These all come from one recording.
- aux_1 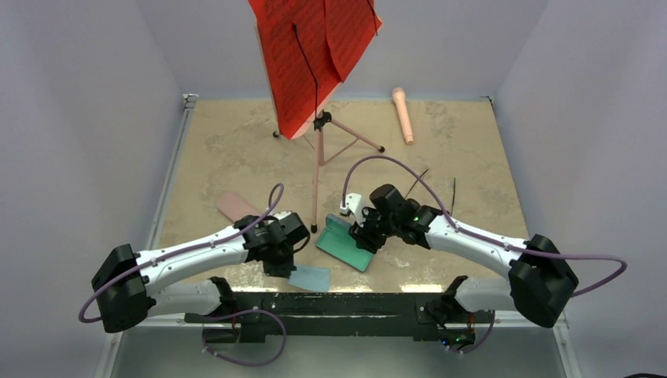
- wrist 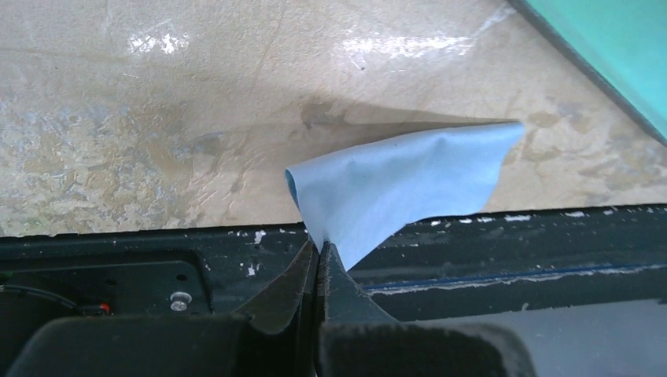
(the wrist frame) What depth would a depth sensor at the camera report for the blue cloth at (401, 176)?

17.2 cm.

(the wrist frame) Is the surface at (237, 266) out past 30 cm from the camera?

No.

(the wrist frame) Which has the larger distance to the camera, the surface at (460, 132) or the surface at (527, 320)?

The surface at (527, 320).

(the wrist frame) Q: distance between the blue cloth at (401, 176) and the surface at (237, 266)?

12.0 cm.

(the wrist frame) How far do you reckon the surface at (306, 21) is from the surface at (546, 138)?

14.5 cm.

